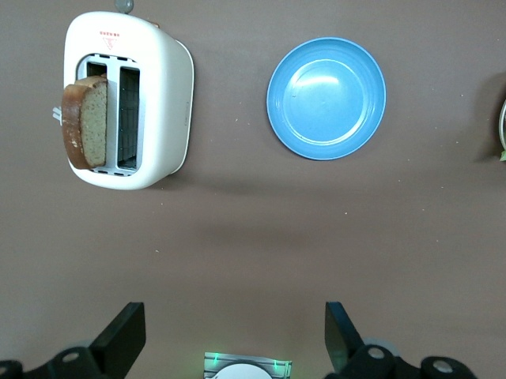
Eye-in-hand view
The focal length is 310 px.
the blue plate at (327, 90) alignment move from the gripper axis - 133 millimetres right / 206 millimetres up
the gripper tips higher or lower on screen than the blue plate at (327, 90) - Lower
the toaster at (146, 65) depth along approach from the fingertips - 227 millimetres
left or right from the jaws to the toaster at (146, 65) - Left
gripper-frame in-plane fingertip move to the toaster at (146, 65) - 124 millimetres left / 200 millimetres up
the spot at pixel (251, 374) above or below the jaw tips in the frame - Below
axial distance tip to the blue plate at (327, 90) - 378 millimetres
